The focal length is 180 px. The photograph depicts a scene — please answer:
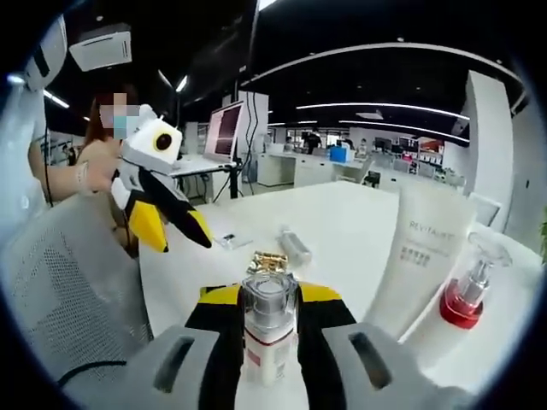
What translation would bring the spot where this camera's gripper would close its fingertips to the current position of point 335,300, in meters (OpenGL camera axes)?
(0.022, 0.005, 0.047)

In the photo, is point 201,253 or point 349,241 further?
point 349,241

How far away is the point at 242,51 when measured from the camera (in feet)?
1.305

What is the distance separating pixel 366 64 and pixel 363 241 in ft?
11.199

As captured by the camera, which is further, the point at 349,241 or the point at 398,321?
the point at 349,241

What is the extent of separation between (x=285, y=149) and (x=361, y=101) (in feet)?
8.254

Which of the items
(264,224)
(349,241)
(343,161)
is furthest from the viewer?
(343,161)

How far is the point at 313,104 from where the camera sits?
4.590m

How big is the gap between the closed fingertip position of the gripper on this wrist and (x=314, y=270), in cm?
18.2

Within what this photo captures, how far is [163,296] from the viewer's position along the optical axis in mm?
204

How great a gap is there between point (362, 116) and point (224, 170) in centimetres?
546.3

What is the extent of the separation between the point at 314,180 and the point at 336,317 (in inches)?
113.70

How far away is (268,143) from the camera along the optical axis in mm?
3828

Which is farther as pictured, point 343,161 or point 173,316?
point 343,161

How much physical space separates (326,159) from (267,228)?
9.042ft

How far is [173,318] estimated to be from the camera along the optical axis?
17.3cm

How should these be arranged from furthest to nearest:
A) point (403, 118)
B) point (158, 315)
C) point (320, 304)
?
point (403, 118)
point (158, 315)
point (320, 304)

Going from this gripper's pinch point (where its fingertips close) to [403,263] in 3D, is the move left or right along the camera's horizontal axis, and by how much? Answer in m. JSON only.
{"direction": "right", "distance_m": 0.076}

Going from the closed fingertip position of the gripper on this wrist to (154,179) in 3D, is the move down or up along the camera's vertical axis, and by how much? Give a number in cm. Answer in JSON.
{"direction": "up", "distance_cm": 8.8}

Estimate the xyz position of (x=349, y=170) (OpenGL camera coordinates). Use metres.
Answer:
(1.228, 0.546, -2.627)

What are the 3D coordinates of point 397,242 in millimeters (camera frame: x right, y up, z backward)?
(84, -25, -97)

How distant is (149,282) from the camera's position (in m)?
0.224

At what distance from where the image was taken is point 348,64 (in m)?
2.301

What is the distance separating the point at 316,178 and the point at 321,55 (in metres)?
2.168

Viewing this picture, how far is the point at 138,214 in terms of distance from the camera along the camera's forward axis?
0.119 m

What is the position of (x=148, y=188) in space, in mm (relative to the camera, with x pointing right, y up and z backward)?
(-159, 22, -194)

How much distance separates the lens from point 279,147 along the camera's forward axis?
12.411 feet
